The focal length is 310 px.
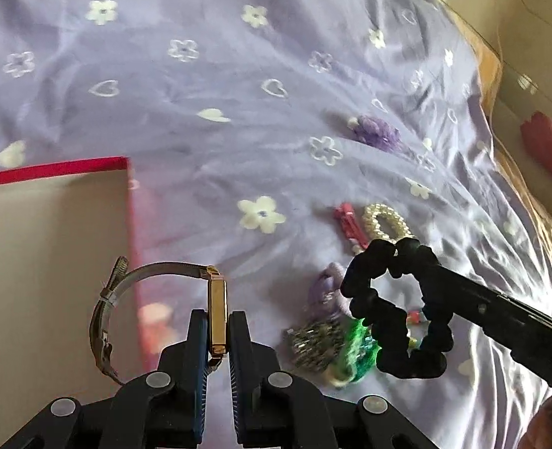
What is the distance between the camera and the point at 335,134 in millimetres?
430

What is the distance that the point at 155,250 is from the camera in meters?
0.231

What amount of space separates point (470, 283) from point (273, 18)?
494 mm

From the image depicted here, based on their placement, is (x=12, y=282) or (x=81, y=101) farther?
(x=81, y=101)

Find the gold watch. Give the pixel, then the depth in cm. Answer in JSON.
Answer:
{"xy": [217, 315], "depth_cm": 11.1}

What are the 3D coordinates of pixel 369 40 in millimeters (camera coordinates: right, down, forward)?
(197, -353, 510)

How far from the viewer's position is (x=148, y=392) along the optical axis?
66 millimetres

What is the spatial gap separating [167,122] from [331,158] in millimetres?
200

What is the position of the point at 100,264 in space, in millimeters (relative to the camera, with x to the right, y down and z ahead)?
(-132, 29, 207)

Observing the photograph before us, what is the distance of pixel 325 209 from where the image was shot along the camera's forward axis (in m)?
0.318

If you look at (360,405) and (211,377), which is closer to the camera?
(360,405)

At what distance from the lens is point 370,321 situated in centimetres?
15.8

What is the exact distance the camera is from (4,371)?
129mm

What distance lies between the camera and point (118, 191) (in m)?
0.252

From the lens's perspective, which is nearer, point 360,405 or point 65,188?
point 360,405

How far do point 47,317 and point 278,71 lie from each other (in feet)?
1.550

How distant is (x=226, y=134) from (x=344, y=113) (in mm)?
240

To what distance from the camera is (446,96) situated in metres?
0.642

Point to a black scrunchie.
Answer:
(396, 313)

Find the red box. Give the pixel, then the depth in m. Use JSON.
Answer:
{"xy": [30, 172], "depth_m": 0.218}
